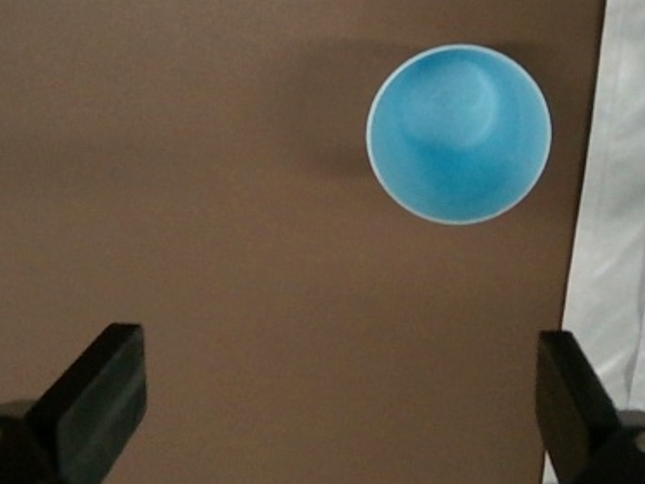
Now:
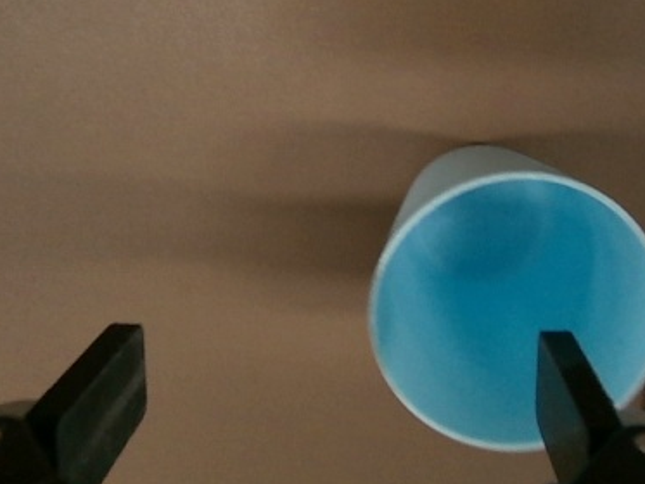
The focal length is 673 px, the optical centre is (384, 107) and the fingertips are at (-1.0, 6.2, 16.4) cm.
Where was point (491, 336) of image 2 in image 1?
[452, 175]
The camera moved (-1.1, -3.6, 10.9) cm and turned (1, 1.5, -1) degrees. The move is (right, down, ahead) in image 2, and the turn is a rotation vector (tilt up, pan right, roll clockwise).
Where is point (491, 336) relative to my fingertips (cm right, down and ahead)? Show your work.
Same point in image 1: (452, 175)
Lens distortion: small
With the camera's turn undone = (452, 175) rotated by (-1, -1.5, 1) degrees = (433, 188)
Parallax in y = 188 − 336 = -148 px
Pixels from centre = 188 − 107 = 81 px
Depth = (focal length × move down − pixels from centre × move ahead) / parallax = (673 × (-3.6) − 81 × 10.9) / (-148) = (-2422.8 − 882.9) / (-148) = -3305.7 / (-148) = 22.3 cm
Right of the camera = (x − centre x) × depth / focal length = (491 − 384) × 22.3 / 673 = 3.5 cm
Down from the camera = (y − centre y) × depth / focal length = (336 − 107) × 22.3 / 673 = 7.6 cm
Offset = (right, down, depth) − fingertips = (3.5, 7.6, 22.3) − (-1.0, 6.2, 16.4) = (4.5, 1.4, 5.9) cm
If I closed now, would that point be between the fingertips? no
